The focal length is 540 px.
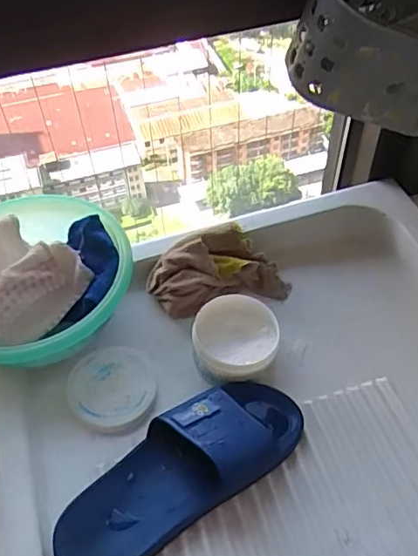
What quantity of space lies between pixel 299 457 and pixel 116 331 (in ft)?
0.843

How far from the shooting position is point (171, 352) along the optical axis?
2.005 ft

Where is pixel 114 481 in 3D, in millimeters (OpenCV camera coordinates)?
(-89, 193, 517)

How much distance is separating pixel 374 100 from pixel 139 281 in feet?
1.173

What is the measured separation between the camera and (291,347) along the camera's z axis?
652 millimetres

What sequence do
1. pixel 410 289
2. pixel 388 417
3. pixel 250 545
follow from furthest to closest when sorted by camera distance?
pixel 410 289
pixel 388 417
pixel 250 545

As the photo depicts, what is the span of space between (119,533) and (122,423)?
112 millimetres

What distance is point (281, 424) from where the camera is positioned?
1.781 ft

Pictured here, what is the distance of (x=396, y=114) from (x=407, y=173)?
0.228 meters

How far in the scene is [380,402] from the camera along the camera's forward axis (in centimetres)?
61.1

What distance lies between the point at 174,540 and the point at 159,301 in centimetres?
27.4

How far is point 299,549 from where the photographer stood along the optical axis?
1.639ft

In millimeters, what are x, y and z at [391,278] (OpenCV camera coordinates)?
(231, 1, 682)

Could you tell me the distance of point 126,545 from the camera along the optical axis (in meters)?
0.476

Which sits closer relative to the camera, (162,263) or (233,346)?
(233,346)

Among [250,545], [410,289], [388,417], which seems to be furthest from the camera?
[410,289]

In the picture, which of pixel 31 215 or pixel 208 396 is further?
pixel 31 215

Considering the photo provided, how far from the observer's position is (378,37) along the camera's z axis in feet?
1.589

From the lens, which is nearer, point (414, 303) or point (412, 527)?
point (412, 527)

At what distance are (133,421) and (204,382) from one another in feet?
0.276

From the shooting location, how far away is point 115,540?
479 millimetres

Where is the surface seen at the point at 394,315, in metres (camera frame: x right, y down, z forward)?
(0.225, 0.045, 0.657)

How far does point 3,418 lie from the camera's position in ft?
3.314
